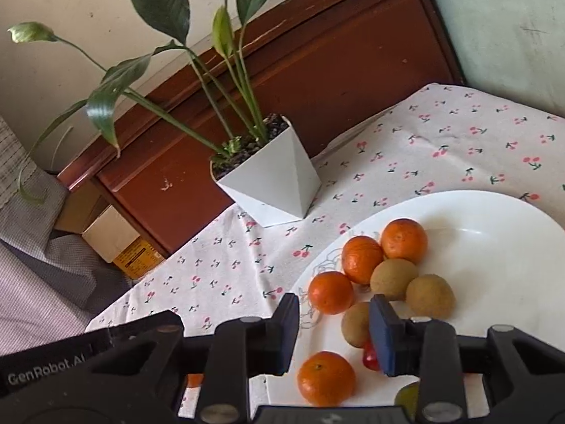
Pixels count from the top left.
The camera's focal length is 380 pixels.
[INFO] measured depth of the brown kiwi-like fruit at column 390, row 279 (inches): 9
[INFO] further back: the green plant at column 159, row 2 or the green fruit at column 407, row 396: green plant
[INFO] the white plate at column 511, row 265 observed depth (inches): 8
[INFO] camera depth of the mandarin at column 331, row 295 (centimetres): 24
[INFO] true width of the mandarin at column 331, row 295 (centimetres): 3
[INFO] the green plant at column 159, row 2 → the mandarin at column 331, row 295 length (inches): 13
